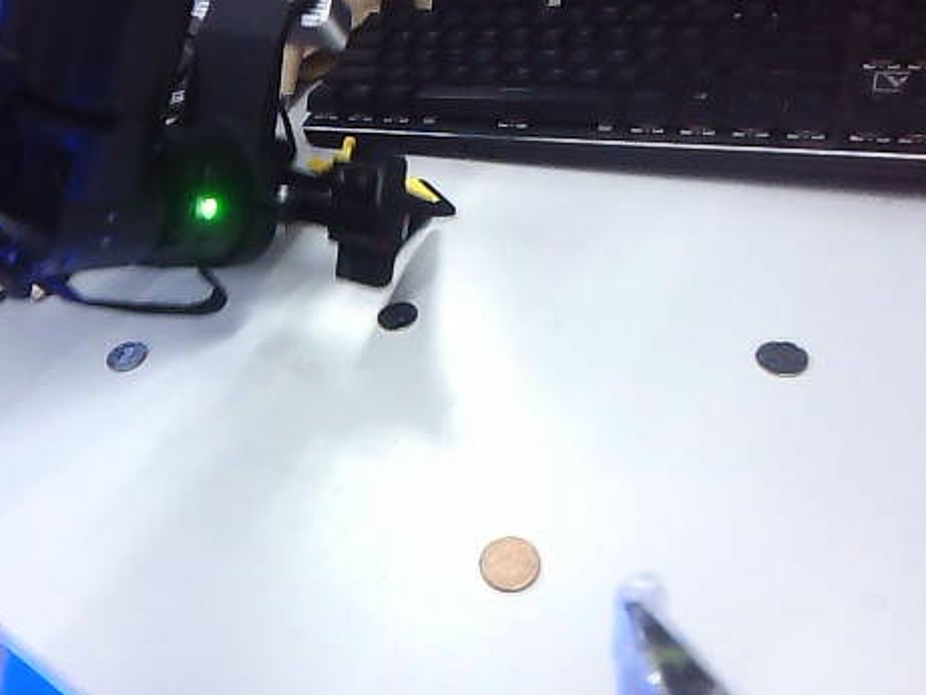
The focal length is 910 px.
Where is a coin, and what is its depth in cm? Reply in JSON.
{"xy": [509, 559], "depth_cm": 31.0}
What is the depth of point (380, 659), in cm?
29.3
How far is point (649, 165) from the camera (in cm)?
46.1
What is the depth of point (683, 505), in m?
0.314
